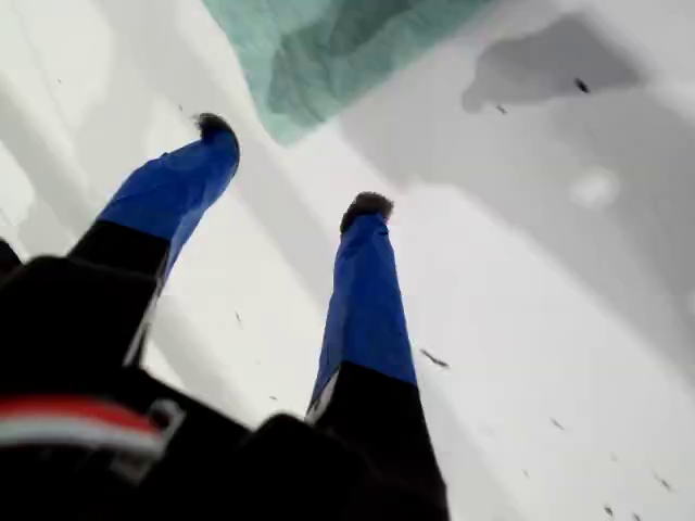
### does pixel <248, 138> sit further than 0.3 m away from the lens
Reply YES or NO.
NO

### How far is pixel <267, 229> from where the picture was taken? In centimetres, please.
27.4

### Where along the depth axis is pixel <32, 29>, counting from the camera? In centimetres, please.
30.6

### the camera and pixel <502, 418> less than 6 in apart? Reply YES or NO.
NO

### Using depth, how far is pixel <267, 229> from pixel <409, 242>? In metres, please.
0.084

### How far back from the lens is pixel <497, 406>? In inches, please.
9.4

